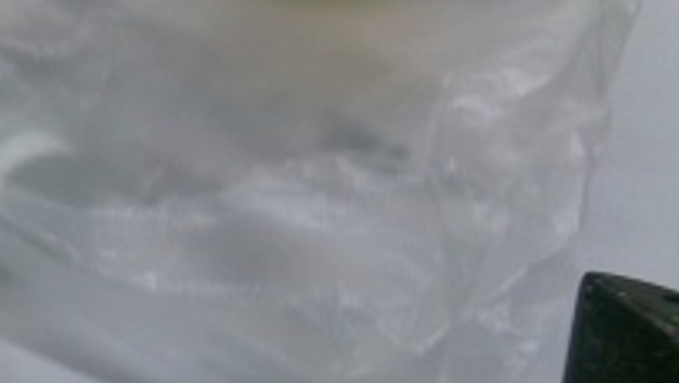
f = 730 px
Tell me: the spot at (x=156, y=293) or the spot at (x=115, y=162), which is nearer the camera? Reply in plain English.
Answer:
The spot at (x=156, y=293) is the nearer one.
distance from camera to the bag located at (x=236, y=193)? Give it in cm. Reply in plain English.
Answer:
That's 23.7cm.
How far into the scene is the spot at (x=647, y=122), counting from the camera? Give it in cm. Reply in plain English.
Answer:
It's about 28.9cm away.
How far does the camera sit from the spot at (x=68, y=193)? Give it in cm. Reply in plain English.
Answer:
The camera is 23.2cm from the spot at (x=68, y=193).
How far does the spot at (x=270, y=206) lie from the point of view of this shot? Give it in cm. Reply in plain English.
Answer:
Depth: 23.3cm.
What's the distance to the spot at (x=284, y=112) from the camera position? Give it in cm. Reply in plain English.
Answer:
The camera is 26.4cm from the spot at (x=284, y=112).
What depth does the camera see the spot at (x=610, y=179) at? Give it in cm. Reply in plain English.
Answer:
26.6cm from the camera.
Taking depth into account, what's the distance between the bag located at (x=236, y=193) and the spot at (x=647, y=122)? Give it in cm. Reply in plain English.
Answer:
roughly 15.1cm
